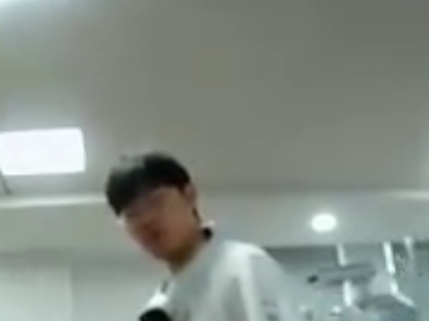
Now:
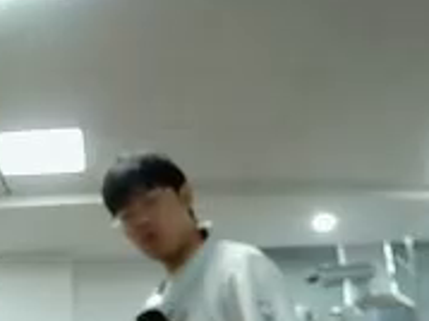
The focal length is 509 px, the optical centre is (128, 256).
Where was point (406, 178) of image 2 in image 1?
[405, 179]
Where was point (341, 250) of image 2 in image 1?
[341, 250]
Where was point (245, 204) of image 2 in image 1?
[244, 205]
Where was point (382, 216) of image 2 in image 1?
[381, 217]
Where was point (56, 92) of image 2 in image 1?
[56, 92]
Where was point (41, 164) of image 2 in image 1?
[42, 164]
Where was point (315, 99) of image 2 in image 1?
[314, 99]
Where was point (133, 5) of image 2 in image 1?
[132, 6]
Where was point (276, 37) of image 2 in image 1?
[276, 37]
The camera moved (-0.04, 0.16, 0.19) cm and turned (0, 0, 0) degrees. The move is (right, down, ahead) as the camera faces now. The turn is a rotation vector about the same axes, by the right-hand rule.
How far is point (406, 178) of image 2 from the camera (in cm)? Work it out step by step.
Same point in image 1: (405, 179)
Lens distortion: too large to triangulate
Estimated depth ≈ 410.6 cm
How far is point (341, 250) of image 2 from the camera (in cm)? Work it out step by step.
Same point in image 1: (341, 250)
Lens distortion: too large to triangulate
Estimated depth ≈ 540.8 cm
